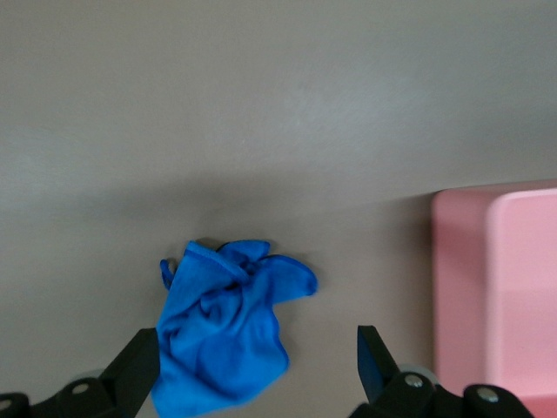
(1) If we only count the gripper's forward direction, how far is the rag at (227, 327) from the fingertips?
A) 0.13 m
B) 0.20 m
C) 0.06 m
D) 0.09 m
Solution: D
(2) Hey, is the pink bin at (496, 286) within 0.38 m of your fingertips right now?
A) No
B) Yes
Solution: B
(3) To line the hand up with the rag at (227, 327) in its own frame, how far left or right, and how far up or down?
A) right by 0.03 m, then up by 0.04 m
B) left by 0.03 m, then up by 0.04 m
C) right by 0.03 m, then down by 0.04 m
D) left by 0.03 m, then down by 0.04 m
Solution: D
